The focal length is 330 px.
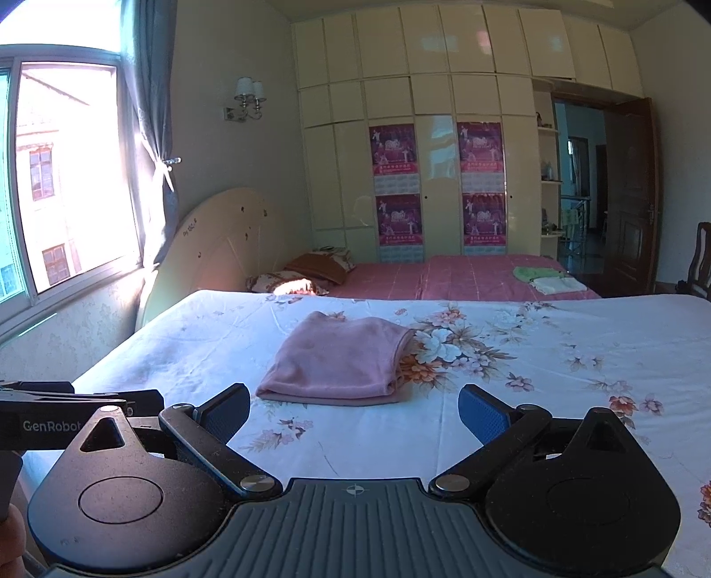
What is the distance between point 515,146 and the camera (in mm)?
2401

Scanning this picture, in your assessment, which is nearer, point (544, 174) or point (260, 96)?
point (260, 96)

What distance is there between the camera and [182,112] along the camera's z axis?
1.27 metres

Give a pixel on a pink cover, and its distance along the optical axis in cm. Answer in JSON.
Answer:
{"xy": [467, 276], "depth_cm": 188.8}

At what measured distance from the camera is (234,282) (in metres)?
1.75

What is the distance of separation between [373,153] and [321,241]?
0.96m

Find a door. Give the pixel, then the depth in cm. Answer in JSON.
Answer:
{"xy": [631, 200], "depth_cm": 237.9}

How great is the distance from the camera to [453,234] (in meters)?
2.81

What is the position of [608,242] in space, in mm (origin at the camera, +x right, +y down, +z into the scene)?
(2945, -748, 2987)

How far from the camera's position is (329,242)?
306.3cm

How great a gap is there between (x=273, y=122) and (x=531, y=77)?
7.419 ft

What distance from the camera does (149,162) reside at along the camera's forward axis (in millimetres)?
1129

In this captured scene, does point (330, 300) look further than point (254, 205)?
No

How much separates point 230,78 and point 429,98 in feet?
5.42

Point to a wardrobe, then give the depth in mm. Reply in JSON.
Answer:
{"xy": [422, 156], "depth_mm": 2614}

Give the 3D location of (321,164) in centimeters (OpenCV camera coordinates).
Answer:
(-30.2, -128.5, 279.6)

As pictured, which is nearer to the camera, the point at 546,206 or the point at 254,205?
the point at 254,205

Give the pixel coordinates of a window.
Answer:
(67,178)

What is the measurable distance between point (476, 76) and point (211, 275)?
262.1 centimetres

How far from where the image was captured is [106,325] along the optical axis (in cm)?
99.2

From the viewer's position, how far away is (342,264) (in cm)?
236.7
